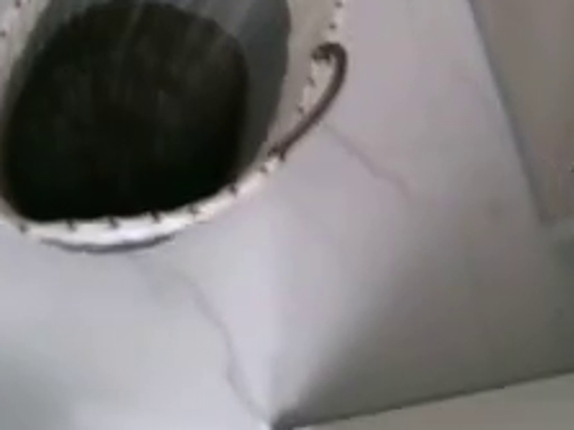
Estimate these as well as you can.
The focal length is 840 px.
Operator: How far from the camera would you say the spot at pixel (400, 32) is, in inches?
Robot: 58.2 inches
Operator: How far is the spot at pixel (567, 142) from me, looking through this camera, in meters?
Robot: 1.423 meters
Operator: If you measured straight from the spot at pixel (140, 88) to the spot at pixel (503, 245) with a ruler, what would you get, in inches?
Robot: 26.8 inches
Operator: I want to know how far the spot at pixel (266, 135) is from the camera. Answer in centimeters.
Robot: 101.0 centimeters
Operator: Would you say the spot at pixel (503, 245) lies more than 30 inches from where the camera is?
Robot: Yes
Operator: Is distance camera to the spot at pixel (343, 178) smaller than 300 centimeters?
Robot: Yes
